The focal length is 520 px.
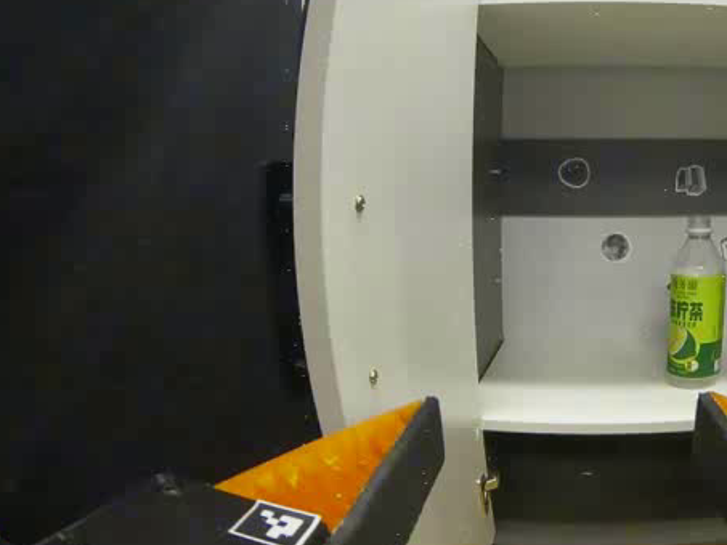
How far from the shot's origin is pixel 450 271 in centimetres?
37.4

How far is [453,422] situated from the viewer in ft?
1.24

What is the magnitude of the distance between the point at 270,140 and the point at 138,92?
0.34 metres

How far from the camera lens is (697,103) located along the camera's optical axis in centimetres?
52.5

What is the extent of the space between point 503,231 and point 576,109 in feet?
0.69

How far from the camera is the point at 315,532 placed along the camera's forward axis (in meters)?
0.09

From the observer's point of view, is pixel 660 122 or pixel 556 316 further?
pixel 556 316

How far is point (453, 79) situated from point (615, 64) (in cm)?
34.7

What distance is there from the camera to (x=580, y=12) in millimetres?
374

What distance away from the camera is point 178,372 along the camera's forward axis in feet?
3.00

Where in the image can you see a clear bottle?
[695, 303]

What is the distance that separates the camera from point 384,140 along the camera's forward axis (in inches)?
10.05

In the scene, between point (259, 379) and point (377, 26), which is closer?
point (377, 26)

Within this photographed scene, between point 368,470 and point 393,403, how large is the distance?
0.15m

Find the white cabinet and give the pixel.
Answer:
[671,28]

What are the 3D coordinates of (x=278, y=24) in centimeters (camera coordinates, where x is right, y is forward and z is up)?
(-22.7, 99.0, 57.1)

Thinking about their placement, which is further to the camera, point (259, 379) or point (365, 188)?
point (259, 379)

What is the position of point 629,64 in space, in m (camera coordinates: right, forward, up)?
(0.327, 0.536, 0.301)

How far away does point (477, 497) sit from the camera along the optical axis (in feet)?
1.42
